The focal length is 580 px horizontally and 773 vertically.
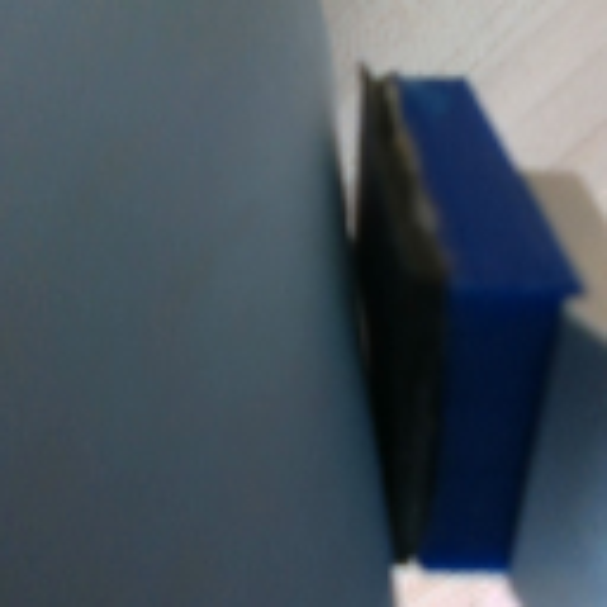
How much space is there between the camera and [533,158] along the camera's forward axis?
12.4 cm

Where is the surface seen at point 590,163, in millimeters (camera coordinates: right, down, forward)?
(61, -22, 125)

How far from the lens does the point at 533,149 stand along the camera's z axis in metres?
0.123

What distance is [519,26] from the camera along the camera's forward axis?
0.115 meters

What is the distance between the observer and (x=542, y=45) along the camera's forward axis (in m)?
0.115

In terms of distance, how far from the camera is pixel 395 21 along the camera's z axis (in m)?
0.116

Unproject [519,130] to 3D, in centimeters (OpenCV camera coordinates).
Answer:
(4.4, -2.6, 12.1)

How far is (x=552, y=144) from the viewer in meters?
0.123

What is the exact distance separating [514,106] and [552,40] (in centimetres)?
1.1

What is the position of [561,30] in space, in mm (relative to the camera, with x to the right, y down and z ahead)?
(50, -39, 115)

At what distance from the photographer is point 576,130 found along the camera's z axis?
122 millimetres

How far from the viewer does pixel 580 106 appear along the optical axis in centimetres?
12.0

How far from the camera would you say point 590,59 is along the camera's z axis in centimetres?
11.6
